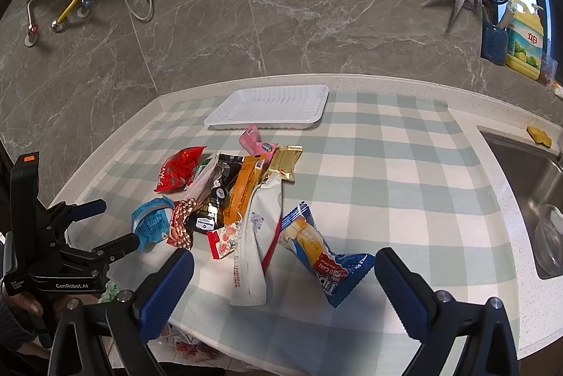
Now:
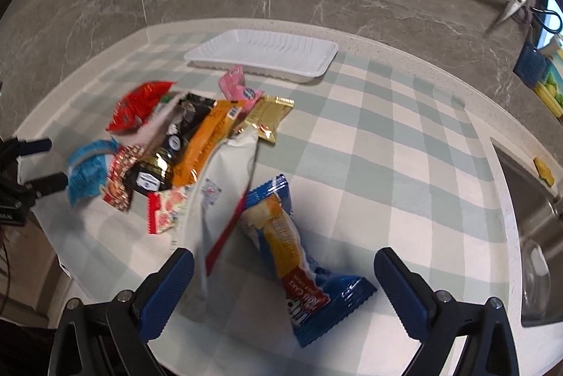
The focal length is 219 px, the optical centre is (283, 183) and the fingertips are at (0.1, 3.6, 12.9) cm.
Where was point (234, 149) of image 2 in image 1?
[266, 190]
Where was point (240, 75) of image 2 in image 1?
[256, 132]
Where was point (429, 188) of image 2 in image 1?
[419, 187]
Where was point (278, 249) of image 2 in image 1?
[308, 247]
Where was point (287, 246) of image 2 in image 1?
[313, 243]
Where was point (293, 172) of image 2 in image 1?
[311, 199]
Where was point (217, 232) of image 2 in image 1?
[265, 248]
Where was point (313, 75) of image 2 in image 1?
[313, 120]
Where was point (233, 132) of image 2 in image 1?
[261, 179]
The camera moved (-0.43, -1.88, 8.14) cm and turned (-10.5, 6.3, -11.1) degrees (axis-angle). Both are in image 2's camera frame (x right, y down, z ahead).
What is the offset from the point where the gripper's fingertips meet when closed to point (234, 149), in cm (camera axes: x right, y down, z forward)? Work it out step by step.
Same point in image 1: (266, 190)
Lens distortion: too large to triangulate
Estimated depth: about 19.3 cm
Right of the camera: about -4.5 cm
Down from the camera: about -3.1 cm
Offset = (right, down, depth) - fingertips = (-4.5, -3.1, 19.3) - (0.1, 3.6, 12.9) = (-4.6, -6.7, 6.4) cm
Would the fingertips close on that exact spot? no
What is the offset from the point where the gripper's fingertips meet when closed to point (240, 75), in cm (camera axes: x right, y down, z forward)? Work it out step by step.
Same point in image 1: (256, 132)
Lens distortion: too large to triangulate
Estimated depth: about 29.3 cm
Right of the camera: about -6.4 cm
Down from the camera: about -16.2 cm
Offset = (right, down, depth) - fingertips = (-6.4, -16.2, 29.3) - (0.1, 3.6, 12.9) = (-6.5, -19.8, 16.4) cm
Would the fingertips close on that exact spot? no
